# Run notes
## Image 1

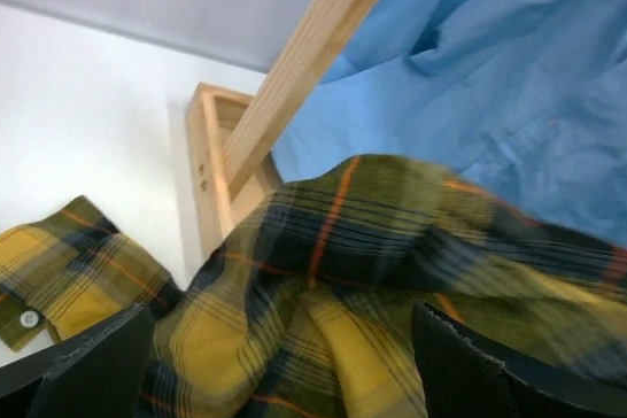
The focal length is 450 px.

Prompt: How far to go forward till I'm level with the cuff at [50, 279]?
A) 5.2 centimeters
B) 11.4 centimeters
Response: B

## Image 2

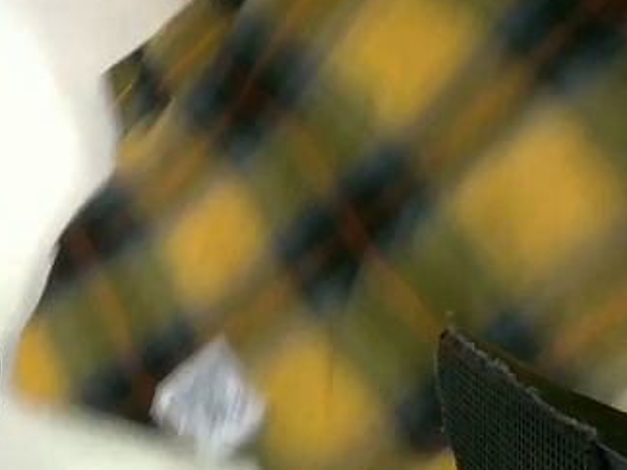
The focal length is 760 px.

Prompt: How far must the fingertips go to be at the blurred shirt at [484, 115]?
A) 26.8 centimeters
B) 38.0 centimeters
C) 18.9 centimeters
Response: C

